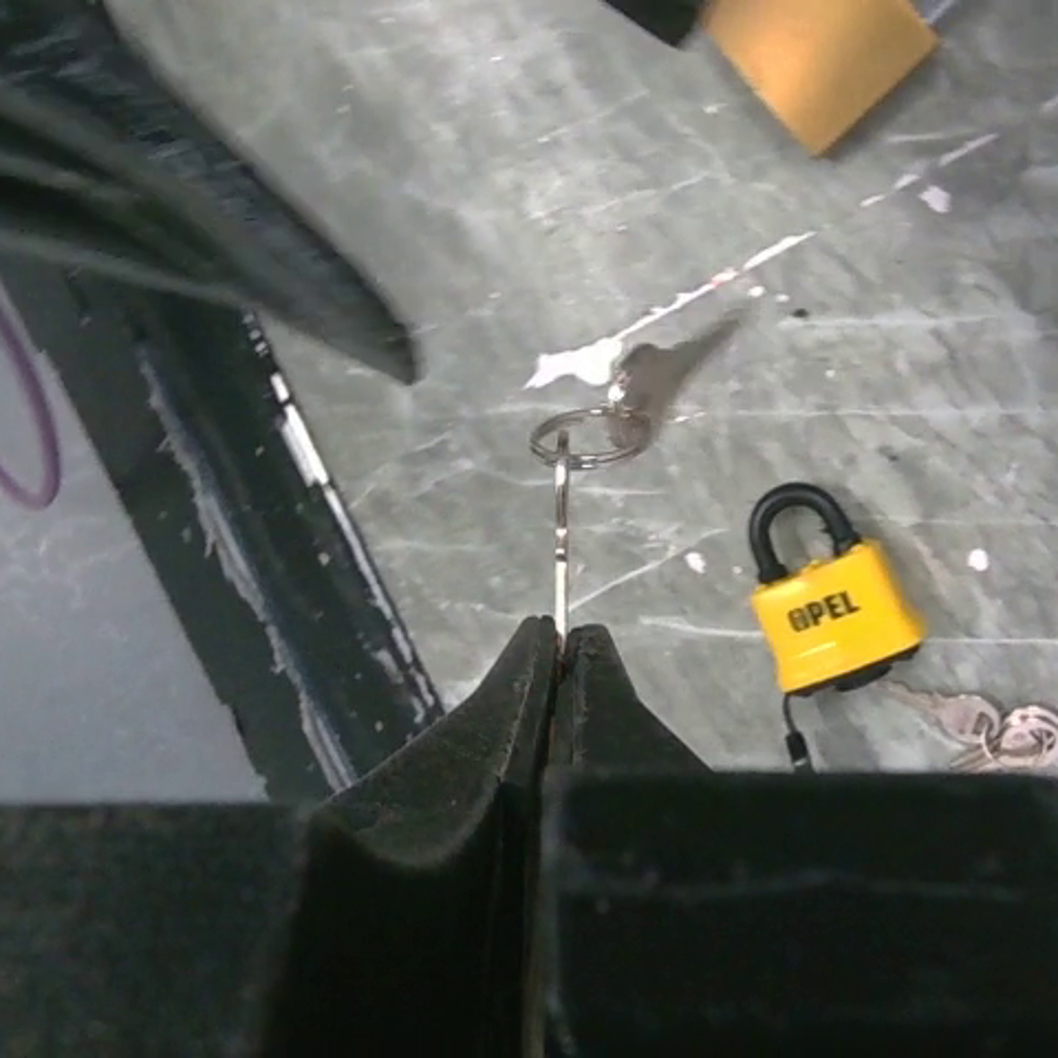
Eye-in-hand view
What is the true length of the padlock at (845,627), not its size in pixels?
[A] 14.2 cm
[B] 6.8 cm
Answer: B
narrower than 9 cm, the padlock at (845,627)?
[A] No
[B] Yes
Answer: B
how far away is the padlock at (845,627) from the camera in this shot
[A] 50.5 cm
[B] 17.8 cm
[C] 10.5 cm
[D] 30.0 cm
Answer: D
